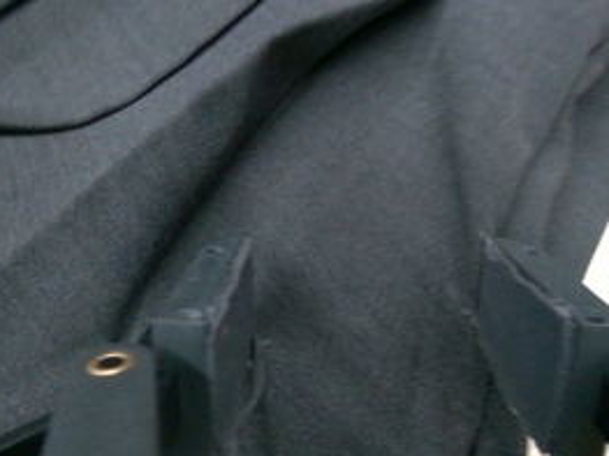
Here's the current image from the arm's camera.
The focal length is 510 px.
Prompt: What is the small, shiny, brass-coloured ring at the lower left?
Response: A metal eyelet or fastener on the gripper

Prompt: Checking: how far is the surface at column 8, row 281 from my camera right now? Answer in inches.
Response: 4.2 in.

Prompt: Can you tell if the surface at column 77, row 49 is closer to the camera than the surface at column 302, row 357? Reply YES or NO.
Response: NO.

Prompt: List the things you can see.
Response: Dark grey cloth, two dark gripper fingers, a brass-coloured ring and a bit of white at the right edge.

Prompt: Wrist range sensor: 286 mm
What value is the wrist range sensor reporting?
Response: 286 mm

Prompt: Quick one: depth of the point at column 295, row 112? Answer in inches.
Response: 6.1 in.

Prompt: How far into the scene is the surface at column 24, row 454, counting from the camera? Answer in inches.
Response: 2.5 in.

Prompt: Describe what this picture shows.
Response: A close-up of rumpled dark grey fabric, with the dark fingers of a gripper reaching in from the bottom of the view.

